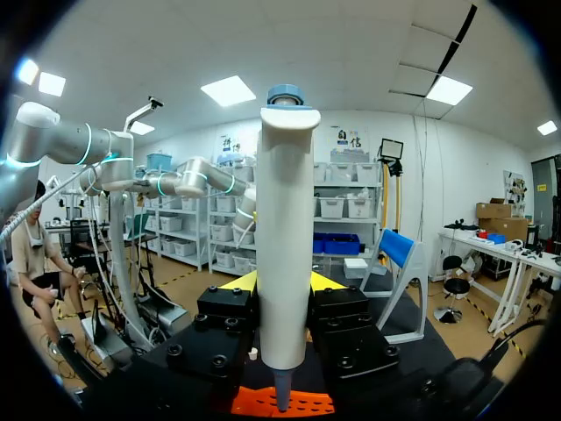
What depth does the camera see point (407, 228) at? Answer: 2290 millimeters
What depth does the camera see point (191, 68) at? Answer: 1558 millimeters
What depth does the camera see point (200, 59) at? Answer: 1420 millimeters
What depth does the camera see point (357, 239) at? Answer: 2217 millimeters
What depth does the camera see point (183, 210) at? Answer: 2702 millimeters
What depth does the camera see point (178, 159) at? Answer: 3481 millimeters
